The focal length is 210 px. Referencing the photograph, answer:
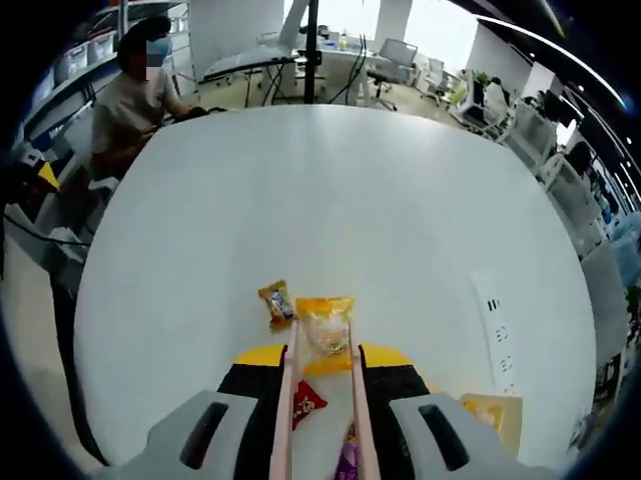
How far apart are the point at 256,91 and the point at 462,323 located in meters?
3.30

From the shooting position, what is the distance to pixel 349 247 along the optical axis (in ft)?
0.74

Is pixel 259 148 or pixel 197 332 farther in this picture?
pixel 259 148

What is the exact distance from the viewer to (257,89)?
7.666 feet

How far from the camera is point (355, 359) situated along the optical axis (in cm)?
8.8

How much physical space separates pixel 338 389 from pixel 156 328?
7.44 inches

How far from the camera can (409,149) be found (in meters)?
0.35

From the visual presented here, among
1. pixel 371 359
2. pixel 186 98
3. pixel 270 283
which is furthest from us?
pixel 186 98

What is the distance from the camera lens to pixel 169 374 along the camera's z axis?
0.444 feet

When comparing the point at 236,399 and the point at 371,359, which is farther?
the point at 371,359

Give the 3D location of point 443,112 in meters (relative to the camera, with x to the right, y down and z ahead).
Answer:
(2.012, -2.284, 2.630)

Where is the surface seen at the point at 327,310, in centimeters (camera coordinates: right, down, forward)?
(0.2, 5.4, 17.3)

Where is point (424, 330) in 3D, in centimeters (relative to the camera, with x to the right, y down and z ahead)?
(10.0, 8.4, 18.3)

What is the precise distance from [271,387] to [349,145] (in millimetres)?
352

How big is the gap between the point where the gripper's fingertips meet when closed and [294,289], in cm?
8.0

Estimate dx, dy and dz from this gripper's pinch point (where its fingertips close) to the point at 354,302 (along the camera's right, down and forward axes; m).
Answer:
(0.016, -0.005, 0.060)

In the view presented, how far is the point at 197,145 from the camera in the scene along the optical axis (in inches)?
12.24

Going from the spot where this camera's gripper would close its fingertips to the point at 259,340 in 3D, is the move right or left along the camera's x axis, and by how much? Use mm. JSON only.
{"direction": "left", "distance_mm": 68}

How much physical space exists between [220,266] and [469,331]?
28.0 cm

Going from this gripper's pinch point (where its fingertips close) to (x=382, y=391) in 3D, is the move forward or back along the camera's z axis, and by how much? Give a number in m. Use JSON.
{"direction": "back", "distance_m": 0.064}

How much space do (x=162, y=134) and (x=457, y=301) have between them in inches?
25.60

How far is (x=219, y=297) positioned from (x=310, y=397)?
124 mm

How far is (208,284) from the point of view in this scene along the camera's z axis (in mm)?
189

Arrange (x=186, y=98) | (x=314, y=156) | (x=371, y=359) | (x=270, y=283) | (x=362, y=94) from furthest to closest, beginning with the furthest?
(x=186, y=98), (x=362, y=94), (x=314, y=156), (x=270, y=283), (x=371, y=359)

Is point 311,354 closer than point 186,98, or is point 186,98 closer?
point 311,354

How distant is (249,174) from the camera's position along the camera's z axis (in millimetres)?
273

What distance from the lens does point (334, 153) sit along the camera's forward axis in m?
0.31
